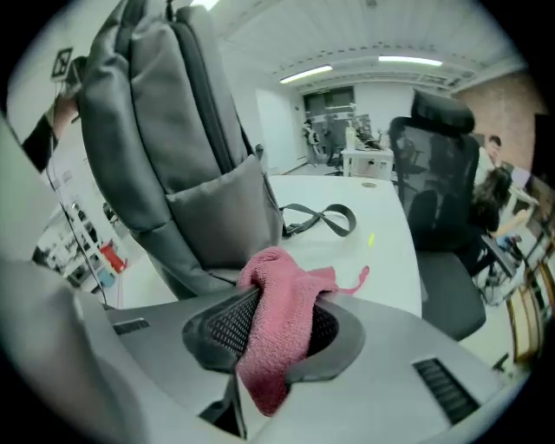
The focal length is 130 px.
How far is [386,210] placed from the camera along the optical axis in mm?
283

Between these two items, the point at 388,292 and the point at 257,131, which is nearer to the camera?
the point at 388,292

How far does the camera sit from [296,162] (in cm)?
433.0

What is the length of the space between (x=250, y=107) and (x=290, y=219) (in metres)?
3.71

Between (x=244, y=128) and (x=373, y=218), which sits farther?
(x=244, y=128)

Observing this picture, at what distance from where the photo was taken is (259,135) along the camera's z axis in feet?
9.84

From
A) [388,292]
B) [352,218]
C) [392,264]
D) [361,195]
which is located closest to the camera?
[388,292]

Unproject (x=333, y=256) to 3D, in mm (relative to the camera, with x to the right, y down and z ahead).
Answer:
(104, 63, 215)

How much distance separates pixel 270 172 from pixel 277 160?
0.48 meters

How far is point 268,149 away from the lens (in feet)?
10.45

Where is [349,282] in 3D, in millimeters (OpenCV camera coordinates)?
(111, 91, 167)

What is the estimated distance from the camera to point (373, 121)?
9.507 feet

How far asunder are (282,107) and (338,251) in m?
4.56

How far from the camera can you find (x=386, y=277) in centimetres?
14.9

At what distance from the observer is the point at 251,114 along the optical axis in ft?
9.02

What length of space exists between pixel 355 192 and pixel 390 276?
315 mm

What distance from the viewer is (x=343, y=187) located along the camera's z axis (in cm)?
44.1

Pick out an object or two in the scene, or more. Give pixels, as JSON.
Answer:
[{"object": "cloth", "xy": [283, 294]}]
